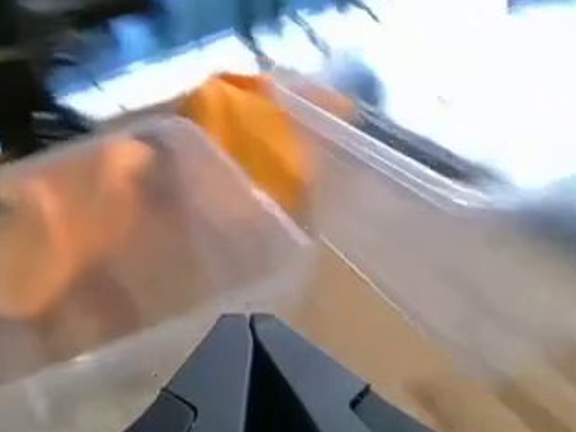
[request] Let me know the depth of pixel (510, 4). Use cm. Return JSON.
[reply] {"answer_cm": 360.8}
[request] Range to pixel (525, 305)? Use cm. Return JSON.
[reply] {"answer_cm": 44.8}
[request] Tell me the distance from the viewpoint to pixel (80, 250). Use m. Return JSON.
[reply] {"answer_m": 0.548}
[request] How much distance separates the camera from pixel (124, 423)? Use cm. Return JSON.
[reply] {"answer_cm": 29.1}
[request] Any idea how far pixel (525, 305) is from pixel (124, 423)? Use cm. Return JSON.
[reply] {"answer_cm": 29.5}
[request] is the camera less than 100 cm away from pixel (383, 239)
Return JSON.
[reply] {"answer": true}
